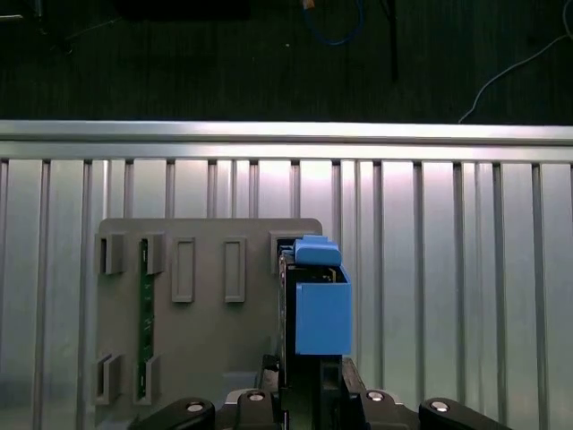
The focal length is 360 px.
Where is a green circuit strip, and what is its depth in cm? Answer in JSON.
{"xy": [146, 279], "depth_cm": 30.7}
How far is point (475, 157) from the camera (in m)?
0.344
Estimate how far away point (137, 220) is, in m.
0.326
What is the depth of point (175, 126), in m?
0.337
